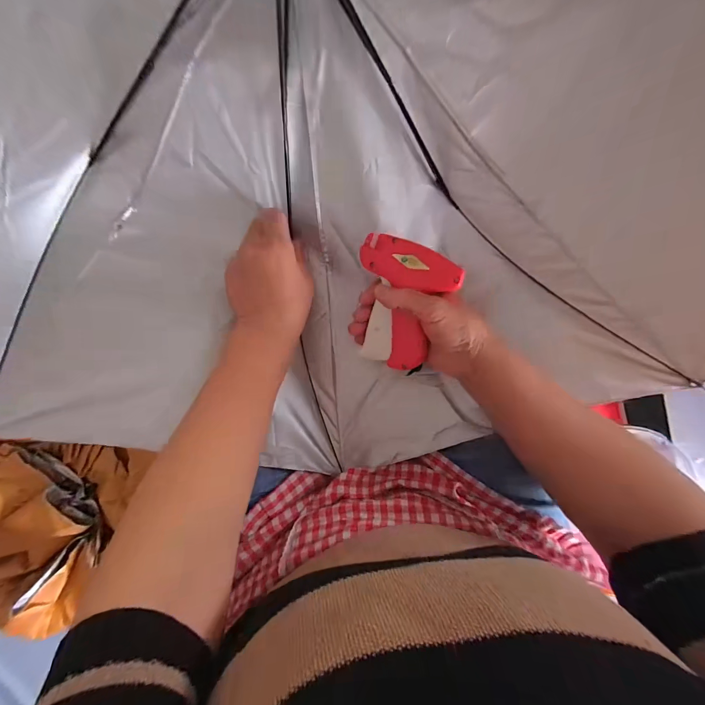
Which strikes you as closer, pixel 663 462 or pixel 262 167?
pixel 663 462

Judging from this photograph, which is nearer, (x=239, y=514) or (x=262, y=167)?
(x=239, y=514)

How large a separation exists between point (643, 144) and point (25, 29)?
1.643 feet

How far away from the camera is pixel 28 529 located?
654mm

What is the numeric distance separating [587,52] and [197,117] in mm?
326

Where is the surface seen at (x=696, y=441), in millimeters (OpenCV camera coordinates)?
(1028, 265, 942)

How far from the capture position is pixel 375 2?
9.73 inches

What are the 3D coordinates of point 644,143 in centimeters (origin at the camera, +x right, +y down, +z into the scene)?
(24.3, -17.4, 26.5)

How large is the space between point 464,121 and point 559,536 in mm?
410

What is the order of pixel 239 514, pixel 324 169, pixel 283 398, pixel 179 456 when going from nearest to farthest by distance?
pixel 179 456
pixel 239 514
pixel 324 169
pixel 283 398

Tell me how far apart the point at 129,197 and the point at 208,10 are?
16.7 cm

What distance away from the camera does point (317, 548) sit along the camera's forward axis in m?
0.28

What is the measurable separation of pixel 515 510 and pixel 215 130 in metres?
0.46

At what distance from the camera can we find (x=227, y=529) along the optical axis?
25.1 centimetres

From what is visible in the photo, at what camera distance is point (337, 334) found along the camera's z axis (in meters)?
0.37

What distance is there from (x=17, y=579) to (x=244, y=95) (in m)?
1.03

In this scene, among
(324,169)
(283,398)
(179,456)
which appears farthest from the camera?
(283,398)

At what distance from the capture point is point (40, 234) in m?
0.29

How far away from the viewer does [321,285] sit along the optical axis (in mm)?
362

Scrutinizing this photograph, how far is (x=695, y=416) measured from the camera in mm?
930

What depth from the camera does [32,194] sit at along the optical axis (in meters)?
0.28

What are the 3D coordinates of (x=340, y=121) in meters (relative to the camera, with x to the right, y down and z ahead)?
(-0.011, -0.206, 0.283)

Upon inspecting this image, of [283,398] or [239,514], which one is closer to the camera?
[239,514]
